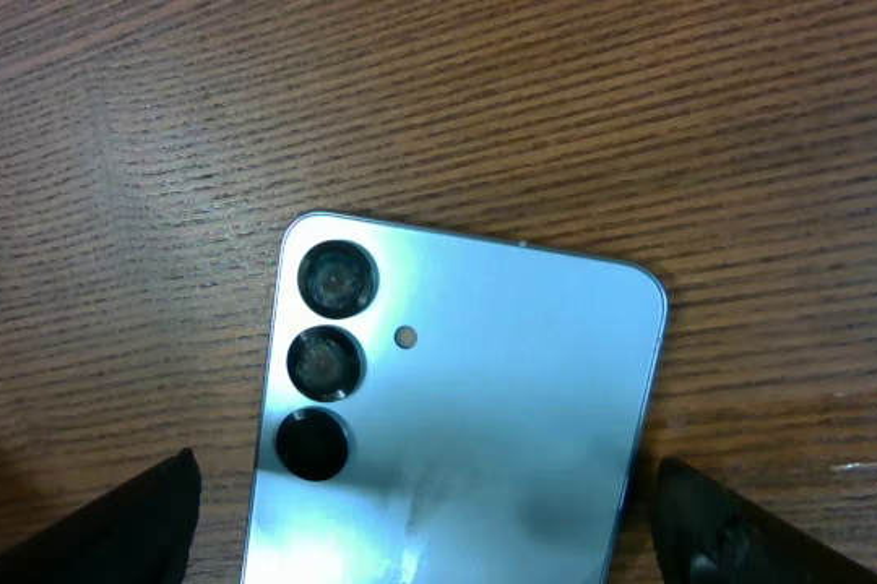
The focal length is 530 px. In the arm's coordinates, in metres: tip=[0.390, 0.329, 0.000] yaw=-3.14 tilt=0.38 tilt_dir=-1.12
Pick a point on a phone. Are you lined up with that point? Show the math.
Phone: pixel (465, 347)
Spot straight below the gripper: (426, 478)
Gap right in the picture ≈ 0.007 m
Gap up in the picture ≈ 0.025 m
Picture right, in the arm's axes = (cos(yaw), sin(yaw)) = (cos(-3.14), sin(-3.14)) = (-1.000, -0.002)
Picture up, in the arm's axes = (-sin(yaw), cos(yaw)) = (0.002, -1.000)
Move = gap right · picture right + gap up · picture up = 0.007 · (-1.000, -0.002) + 0.025 · (0.002, -1.000) = (-0.007, -0.025) m
Goal = tip + move = (0.390, 0.329) + (-0.007, -0.025) = (0.383, 0.304) m
Distance to move = √((-0.007)² + (-0.025)²) = 0.026 m
Lined up (within 0.02 m)? 0.026 ≥ 0.02, so no
